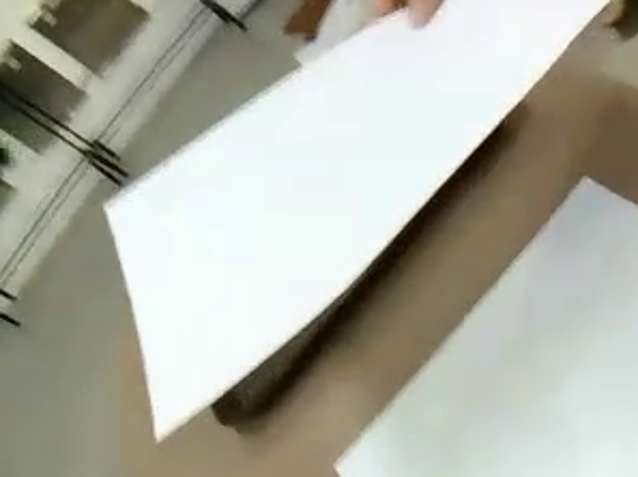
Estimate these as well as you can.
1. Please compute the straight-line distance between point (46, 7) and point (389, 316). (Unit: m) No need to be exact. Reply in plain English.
A straight line from point (46, 7) to point (389, 316) would be 3.88 m long.
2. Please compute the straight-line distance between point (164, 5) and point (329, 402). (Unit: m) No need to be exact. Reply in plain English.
A straight line from point (164, 5) to point (329, 402) would be 3.92 m long.
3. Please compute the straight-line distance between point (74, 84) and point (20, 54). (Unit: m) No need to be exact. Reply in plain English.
A straight line from point (74, 84) to point (20, 54) would be 0.35 m long.
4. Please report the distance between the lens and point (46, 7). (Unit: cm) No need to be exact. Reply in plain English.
Looking through the camera, point (46, 7) is about 394 cm away.
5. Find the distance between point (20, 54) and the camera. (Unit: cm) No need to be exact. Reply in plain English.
From the viewpoint of this photo, point (20, 54) is 398 cm away.
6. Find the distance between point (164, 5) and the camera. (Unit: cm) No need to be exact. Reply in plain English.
From where the picture was taken, point (164, 5) is about 417 cm away.
